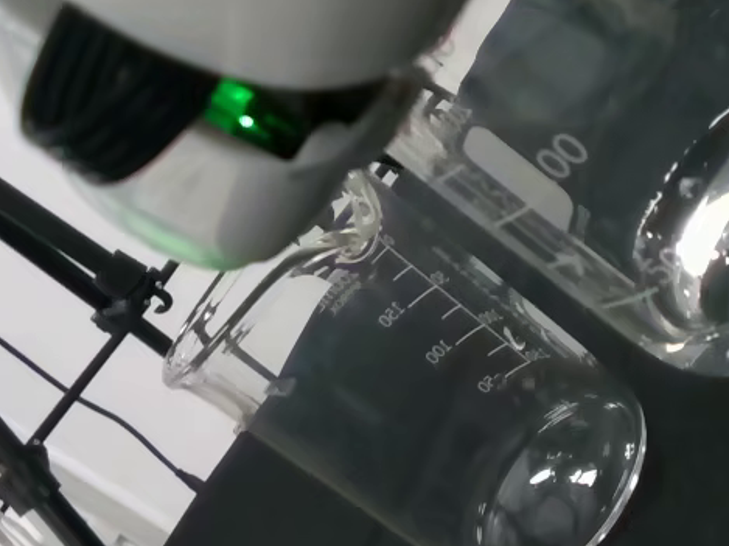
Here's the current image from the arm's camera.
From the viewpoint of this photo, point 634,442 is 22.0 cm away.
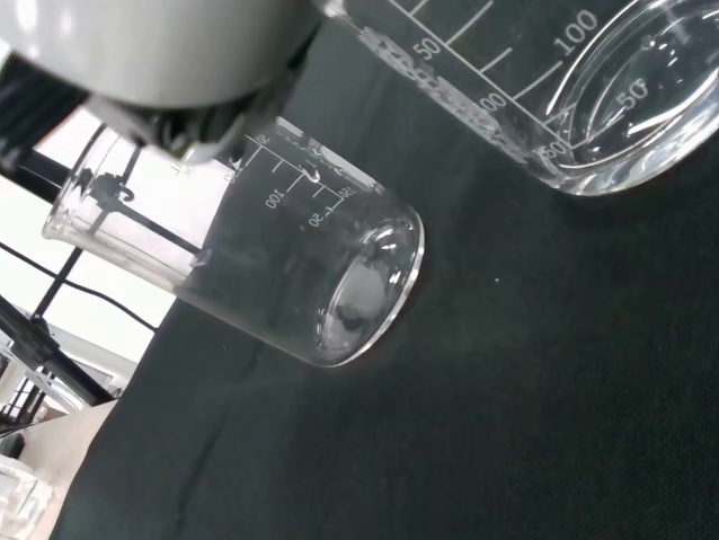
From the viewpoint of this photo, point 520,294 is 16.2 cm away.
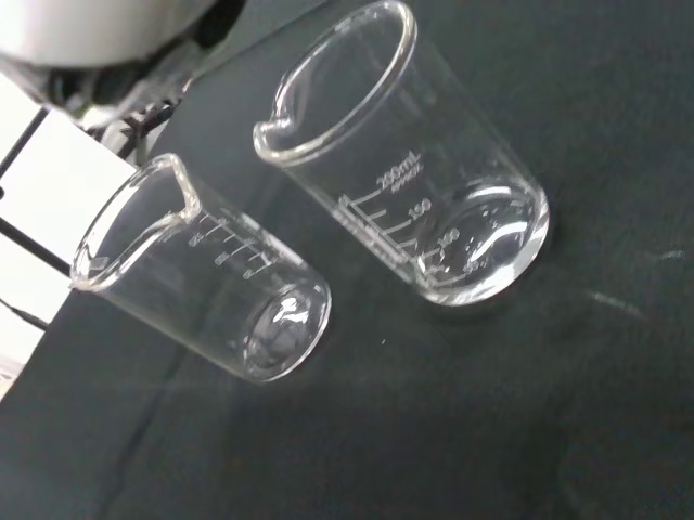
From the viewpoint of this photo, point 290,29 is 58.1 cm away.
